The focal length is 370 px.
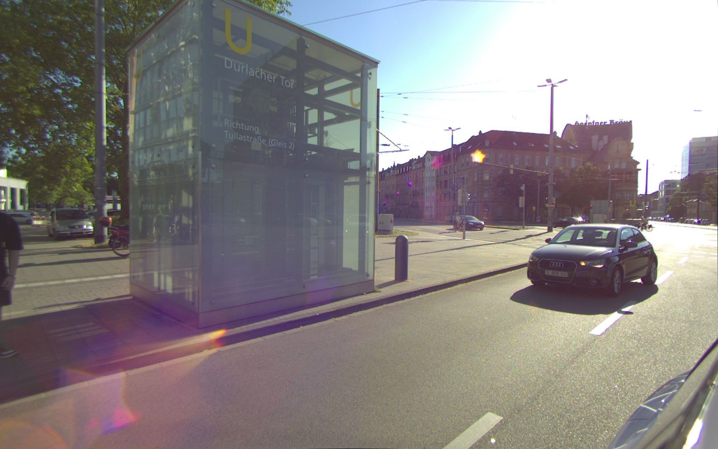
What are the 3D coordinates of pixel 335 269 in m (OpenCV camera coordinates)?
(-0.32, 0.81, 6.32)

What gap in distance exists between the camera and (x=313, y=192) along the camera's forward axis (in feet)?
19.4

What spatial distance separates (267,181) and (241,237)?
846 mm

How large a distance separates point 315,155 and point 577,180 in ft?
265

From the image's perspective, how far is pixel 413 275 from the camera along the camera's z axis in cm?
874

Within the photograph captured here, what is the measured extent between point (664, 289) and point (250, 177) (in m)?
8.68

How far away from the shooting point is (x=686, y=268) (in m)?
11.0

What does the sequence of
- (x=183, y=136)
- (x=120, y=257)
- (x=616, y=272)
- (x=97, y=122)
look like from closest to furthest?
(x=183, y=136) < (x=616, y=272) < (x=120, y=257) < (x=97, y=122)

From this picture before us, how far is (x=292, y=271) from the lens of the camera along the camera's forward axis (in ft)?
18.4

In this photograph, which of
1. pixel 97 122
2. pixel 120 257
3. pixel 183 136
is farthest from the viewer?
pixel 97 122

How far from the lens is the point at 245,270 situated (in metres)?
5.08

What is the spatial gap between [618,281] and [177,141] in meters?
8.24

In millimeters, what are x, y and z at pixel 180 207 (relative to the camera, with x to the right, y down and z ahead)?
(-2334, -168, 4993)

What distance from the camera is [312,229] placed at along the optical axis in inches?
232

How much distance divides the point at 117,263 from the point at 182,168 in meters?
7.08

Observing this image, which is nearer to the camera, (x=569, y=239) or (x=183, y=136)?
(x=183, y=136)

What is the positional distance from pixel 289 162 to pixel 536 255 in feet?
19.5

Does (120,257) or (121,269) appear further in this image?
(120,257)

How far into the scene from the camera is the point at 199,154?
455 cm

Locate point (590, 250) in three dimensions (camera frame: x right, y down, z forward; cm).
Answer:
(468, 59, 737)

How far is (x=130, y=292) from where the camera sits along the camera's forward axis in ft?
22.7

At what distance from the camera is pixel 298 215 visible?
571 centimetres

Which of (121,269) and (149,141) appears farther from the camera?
(121,269)
